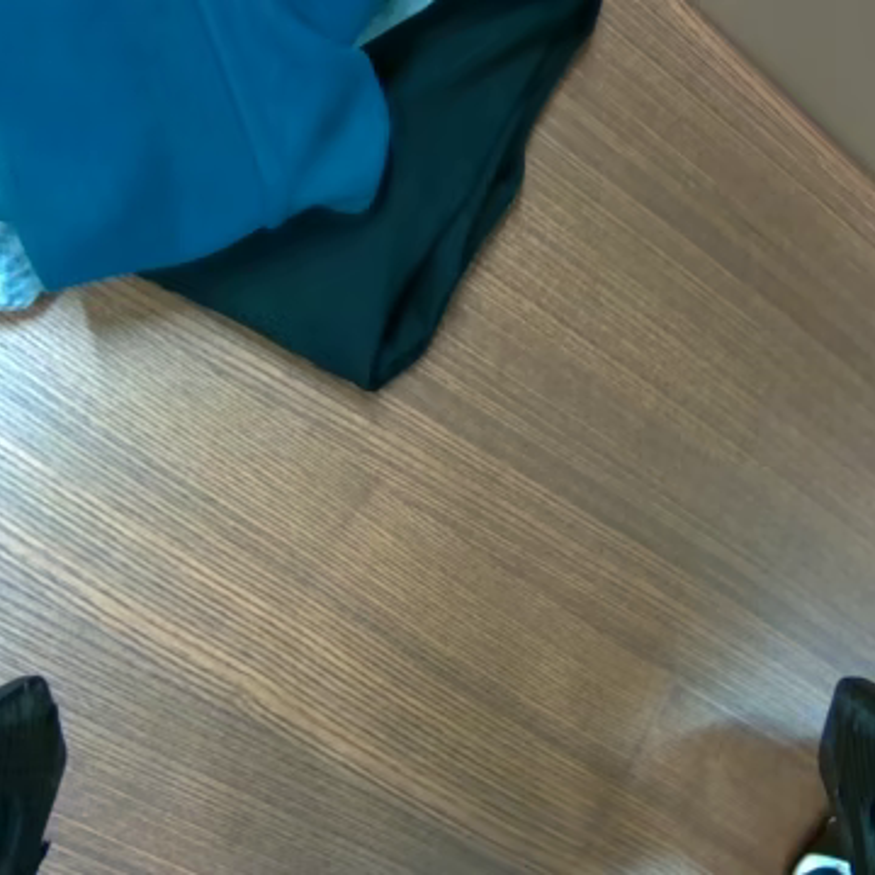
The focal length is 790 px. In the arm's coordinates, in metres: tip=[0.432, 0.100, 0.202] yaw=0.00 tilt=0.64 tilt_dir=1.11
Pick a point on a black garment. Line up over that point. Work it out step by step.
Black garment: at (336, 283)
Where the gripper would land: (264, 588)
Gap right in the picture ~ 0.017 m
Gap up in the picture ~ 0.108 m
Picture right, in the arm's axes = (cos(yaw), sin(yaw)) = (cos(0.00), sin(0.00)) = (1.000, 0.000)
Picture up, in the arm's axes = (-sin(yaw), cos(yaw)) = (0.000, 1.000)
Move = gap right * picture right + gap up * picture up = 0.017 * (1.000, 0.000) + 0.108 * (0.000, 1.000) = (0.017, 0.108) m
Goal = tip + move = (0.432, 0.100) + (0.017, 0.108) = (0.449, 0.208) m
Distance to move = sqrt(0.017**2 + 0.108**2) = 0.109 m
Already lined up (within 0.02 m)? 0.109 >= 0.02, so no
